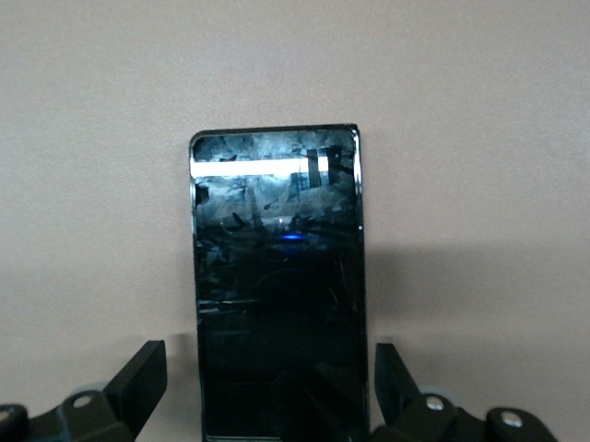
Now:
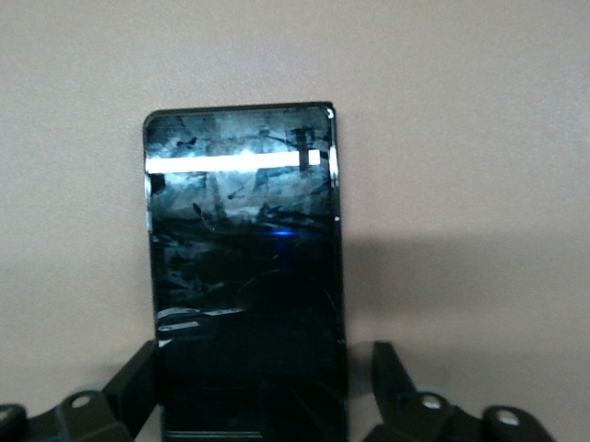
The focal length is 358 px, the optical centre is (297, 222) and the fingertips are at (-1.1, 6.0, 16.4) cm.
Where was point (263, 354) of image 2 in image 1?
[294, 348]
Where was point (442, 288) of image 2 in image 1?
[454, 291]
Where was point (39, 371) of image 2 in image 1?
[90, 361]
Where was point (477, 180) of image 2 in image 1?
[486, 193]
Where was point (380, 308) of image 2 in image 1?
[397, 308]
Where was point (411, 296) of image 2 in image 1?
[425, 297]
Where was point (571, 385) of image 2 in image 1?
[571, 382]
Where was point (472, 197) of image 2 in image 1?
[482, 208]
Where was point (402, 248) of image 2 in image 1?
[418, 254]
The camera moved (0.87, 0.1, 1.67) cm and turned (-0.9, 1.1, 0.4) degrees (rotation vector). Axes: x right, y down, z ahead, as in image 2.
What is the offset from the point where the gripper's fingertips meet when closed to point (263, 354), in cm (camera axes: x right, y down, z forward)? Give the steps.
In image 1: (294, 348)
Lens distortion: small
Without the rotation = (294, 348) rotated by (0.9, -1.1, -0.4) degrees = (288, 342)
Parallax in x = 288 − 263 = 25 px
Pixels from centre = 288 − 297 = -9 px
Depth = (focal length × move right − pixels from centre × move ahead) ÷ parallax = (358 × 0.87 − (-9) × 1.67) ÷ 25 = (311.46 − (-15.03)) ÷ 25 = 326.49 ÷ 25 = 13.1 cm
Right of the camera = (x − centre x) × depth ÷ focal length = (263 − 297) × 13.1 ÷ 358 = -1.2 cm
Down from the camera = (y − centre y) × depth ÷ focal length = (354 − 222) × 13.1 ÷ 358 = 4.8 cm
Offset = (right, down, depth) − fingertips = (-1.2, 4.8, 13.1) − (-1.1, 6.0, 16.4) = (-0.1, -1.2, -3.3) cm
Between the fingers? maybe
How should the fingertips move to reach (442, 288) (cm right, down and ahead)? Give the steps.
In image 1: (454, 291)
Lens distortion: small
Without the rotation = (454, 291) rotated by (0.9, -1.1, -0.4) degrees = (446, 284)
Parallax in x = 446 − 442 = 4 px, too small to triangulate
Depth ≈ 14.6 cm
Right of the camera = (x − centre x) × depth ÷ focal length = (442 − 297) × 14.6 ÷ 358 = 5.9 cm
Down from the camera = (y − centre y) × depth ÷ focal length = (288 − 222) × 14.6 ÷ 358 = 2.7 cm
Offset = (right, down, depth) − fingertips = (5.9, 2.7, 14.6) − (-1.1, 6.0, 16.4) = (7.0, -3.3, -1.8) cm
Between the fingers? no
